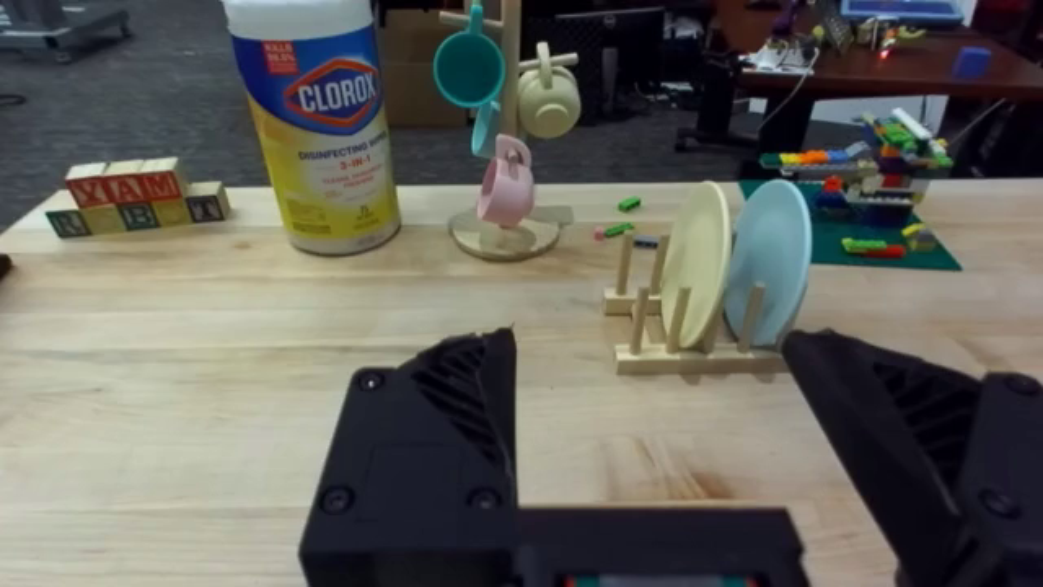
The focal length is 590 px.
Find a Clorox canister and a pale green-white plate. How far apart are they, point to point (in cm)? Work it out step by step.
Clorox canister: at (318, 121), depth ≈ 46.8 cm
Pale green-white plate: at (698, 266), depth ≈ 39.8 cm
Gap in the image plane ≈ 30.2 cm
Depth gap = 46.8 - 39.8 = 7.0 cm
Distance = sqrt(gap in the image plane^2 + depth gap^2) = sqrt(30.2^2 + 7.0^2) = 31.0 cm
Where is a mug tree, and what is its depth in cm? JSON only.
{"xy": [512, 85], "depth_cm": 48.8}
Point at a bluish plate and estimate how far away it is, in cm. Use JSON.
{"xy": [766, 260], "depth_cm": 40.2}
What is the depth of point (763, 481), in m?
0.34
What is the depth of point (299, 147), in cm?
47.9
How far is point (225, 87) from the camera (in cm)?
376.7
